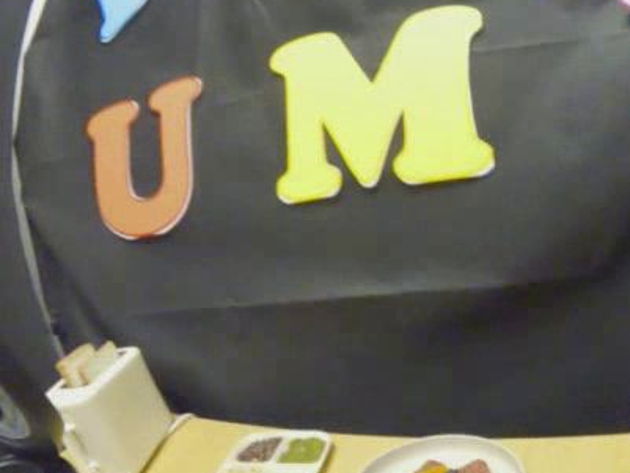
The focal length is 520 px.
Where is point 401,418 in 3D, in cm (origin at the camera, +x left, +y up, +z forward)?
(-12.5, -34.0, 78.7)

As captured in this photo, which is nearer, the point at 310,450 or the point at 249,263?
the point at 310,450

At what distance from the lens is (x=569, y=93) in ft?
2.002

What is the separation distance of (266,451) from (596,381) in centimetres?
50.9

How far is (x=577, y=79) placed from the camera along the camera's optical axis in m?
0.603

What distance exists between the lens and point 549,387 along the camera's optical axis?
0.655m

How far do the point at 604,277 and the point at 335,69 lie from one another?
1.839 feet

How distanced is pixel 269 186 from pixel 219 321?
11.32 inches

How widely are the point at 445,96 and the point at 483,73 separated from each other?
2.67 inches

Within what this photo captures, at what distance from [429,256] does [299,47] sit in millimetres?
459

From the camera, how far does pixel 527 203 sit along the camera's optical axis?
649 mm

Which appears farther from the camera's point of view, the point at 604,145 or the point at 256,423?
the point at 256,423

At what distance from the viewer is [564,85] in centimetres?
61.3

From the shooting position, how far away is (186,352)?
964 mm

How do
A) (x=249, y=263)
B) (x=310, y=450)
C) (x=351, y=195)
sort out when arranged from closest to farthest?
1. (x=310, y=450)
2. (x=351, y=195)
3. (x=249, y=263)

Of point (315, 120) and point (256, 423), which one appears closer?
point (315, 120)

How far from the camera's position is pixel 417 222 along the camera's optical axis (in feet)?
2.423

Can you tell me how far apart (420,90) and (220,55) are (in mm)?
402

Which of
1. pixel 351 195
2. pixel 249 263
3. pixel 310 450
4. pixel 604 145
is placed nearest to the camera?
pixel 604 145

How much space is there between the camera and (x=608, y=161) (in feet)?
1.913

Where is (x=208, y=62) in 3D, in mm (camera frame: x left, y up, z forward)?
(239, 351, 885)

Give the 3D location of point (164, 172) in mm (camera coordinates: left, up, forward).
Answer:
(306, 135, 931)

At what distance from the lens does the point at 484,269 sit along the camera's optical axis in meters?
0.687
